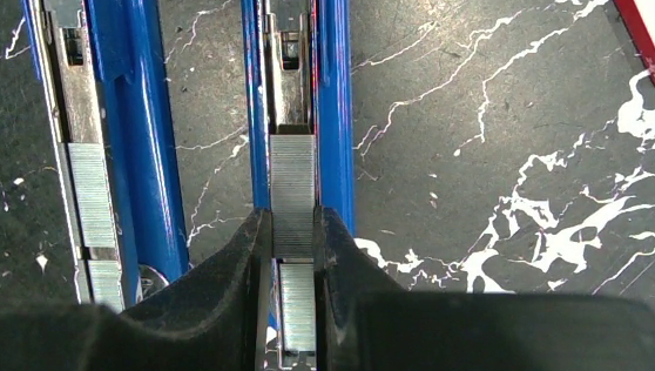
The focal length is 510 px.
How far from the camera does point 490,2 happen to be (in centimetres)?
15.6

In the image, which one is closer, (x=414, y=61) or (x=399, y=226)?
(x=414, y=61)

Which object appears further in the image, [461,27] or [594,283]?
[594,283]

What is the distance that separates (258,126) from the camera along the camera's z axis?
0.150m

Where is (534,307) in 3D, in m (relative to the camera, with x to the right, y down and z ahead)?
(0.014, 0.008, 0.034)

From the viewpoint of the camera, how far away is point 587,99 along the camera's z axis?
0.548 ft

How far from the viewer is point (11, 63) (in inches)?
6.66

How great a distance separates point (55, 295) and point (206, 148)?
9.3 cm

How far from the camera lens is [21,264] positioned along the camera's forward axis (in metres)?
0.202

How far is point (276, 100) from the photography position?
141 millimetres

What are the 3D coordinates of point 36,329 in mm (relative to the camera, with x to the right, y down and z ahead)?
(-19, 9, 33)

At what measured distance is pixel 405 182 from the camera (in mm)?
181

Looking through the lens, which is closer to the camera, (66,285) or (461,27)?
(461,27)

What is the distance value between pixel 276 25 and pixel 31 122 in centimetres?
10.3

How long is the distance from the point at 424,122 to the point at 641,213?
86mm

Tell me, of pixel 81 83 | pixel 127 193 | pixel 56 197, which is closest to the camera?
pixel 81 83

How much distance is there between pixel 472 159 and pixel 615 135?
4.8 cm

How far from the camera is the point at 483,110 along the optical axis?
17.0 centimetres

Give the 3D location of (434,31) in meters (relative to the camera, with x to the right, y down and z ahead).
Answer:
(0.034, -0.049, 0.160)

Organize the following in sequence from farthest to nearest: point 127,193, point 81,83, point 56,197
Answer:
point 56,197 → point 127,193 → point 81,83

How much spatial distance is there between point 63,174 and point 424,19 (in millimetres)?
122

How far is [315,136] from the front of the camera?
14.5 centimetres

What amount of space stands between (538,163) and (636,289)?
0.067 meters
